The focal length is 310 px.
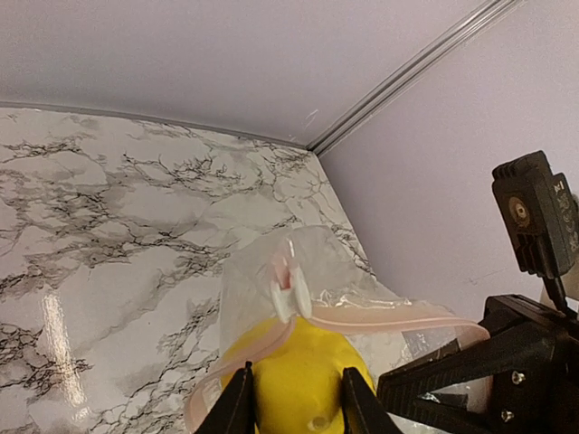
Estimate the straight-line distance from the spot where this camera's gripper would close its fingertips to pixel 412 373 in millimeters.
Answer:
60

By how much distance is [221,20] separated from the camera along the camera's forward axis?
1.118 feet

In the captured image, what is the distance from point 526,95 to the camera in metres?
0.44

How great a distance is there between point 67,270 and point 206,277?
166 millimetres

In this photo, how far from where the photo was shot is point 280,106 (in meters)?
0.57

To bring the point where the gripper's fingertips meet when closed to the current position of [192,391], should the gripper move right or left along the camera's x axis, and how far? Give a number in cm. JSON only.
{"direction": "left", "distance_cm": 10.7}

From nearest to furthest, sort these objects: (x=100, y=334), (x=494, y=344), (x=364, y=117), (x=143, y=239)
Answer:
(x=494, y=344) → (x=100, y=334) → (x=143, y=239) → (x=364, y=117)

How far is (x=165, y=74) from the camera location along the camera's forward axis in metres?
0.38

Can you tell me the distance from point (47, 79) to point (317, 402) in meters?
0.45

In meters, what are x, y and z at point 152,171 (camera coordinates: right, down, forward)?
(-0.192, -0.069, 0.377)

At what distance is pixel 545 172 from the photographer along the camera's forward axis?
9.6 centimetres

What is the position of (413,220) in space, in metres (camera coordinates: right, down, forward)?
(0.252, -0.006, 0.617)

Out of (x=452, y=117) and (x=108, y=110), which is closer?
(x=108, y=110)

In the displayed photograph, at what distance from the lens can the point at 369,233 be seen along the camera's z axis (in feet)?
2.24

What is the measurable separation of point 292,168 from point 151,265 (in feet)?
1.24

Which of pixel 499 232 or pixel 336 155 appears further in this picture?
pixel 336 155

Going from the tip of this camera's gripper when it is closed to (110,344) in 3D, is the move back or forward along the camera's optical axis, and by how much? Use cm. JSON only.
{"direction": "forward", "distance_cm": 14.7}

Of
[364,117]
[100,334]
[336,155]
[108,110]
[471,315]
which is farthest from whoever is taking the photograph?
[336,155]

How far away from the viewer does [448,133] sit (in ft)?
1.84

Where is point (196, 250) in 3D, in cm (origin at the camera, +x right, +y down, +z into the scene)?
(-12.3, 3.5, 36.7)

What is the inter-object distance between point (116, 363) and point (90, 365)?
0.03 m

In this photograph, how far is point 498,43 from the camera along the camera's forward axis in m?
0.46

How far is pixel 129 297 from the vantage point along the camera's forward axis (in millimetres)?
279

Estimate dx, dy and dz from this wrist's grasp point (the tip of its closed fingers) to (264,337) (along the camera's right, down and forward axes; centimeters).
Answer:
(-1.1, -1.4, 0.7)

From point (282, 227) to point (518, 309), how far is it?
0.41 m

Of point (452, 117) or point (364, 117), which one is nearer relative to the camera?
point (452, 117)
